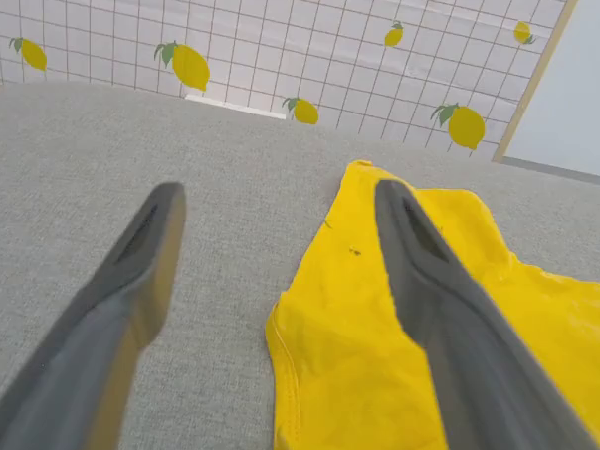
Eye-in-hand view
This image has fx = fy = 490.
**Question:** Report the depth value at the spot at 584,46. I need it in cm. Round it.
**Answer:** Around 109 cm.

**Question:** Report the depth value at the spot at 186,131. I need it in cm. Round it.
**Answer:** Around 43 cm.

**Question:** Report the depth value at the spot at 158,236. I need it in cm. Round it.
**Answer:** Around 9 cm.

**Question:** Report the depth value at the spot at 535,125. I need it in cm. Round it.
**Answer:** Around 121 cm.

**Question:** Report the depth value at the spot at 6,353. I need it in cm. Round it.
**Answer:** Around 23 cm.

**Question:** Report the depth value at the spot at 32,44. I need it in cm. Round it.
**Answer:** Around 94 cm.

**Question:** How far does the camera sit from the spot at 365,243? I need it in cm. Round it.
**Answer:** Close to 34 cm.

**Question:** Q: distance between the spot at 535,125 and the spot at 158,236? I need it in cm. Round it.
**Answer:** Somewhere around 130 cm.

